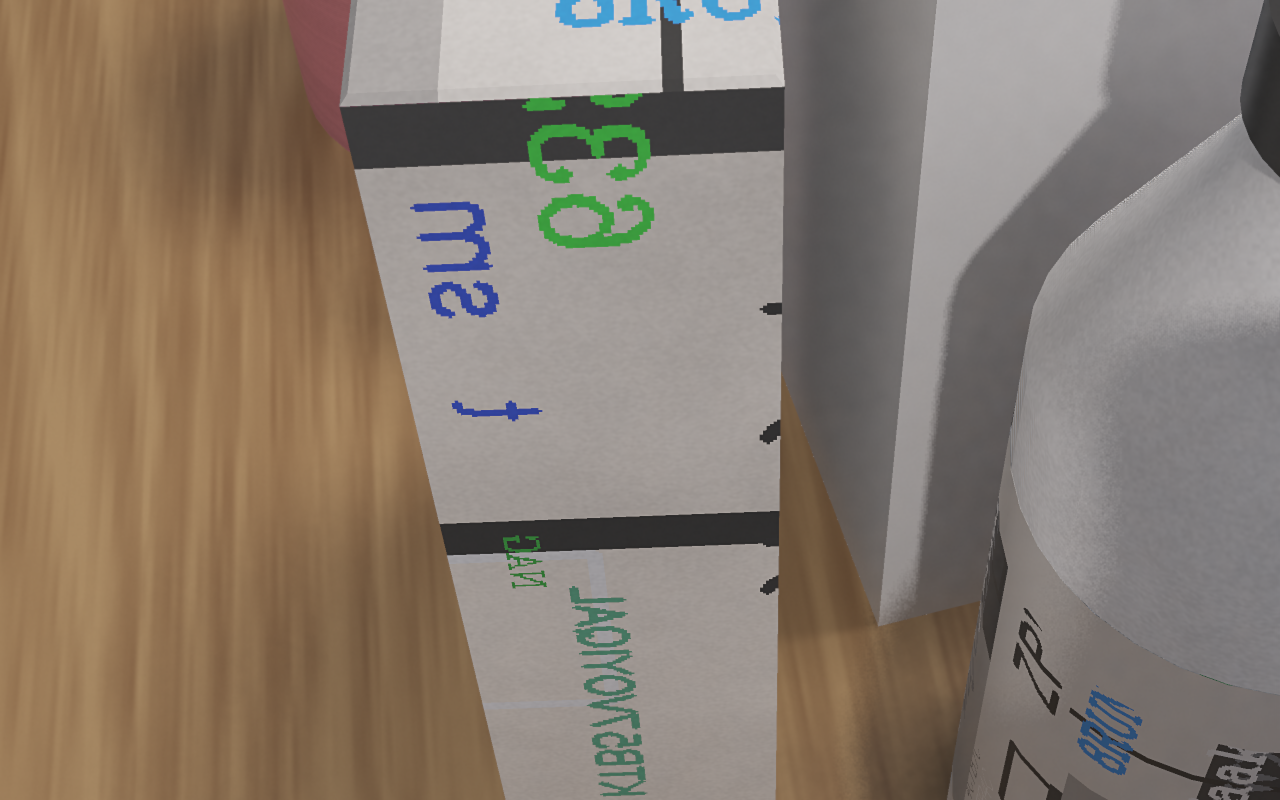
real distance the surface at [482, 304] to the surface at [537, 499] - 3.6 cm
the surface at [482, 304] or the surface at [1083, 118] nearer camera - the surface at [482, 304]
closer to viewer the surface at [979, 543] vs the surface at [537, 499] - the surface at [537, 499]
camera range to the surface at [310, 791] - 32.6 cm
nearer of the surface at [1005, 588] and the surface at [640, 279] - the surface at [640, 279]
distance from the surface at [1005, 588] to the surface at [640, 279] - 7.4 cm
